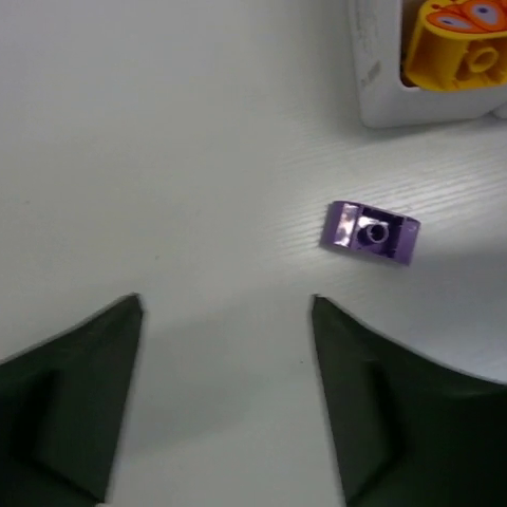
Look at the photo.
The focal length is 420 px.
<question>In a photo editor, should I drag the purple lego located at (356,226) left or right to bring it horizontally closer to the yellow lego located at (468,42)?</question>
<answer>Right</answer>
<question>Which of the purple lego located at (356,226) or the yellow lego located at (468,42) would a wiper moving downward from the image's top border reach sooner?</question>
<answer>The yellow lego</answer>
<question>Pushing the purple lego located at (356,226) over toward the yellow lego located at (468,42): left or right, camera view?</question>
<answer>Right</answer>
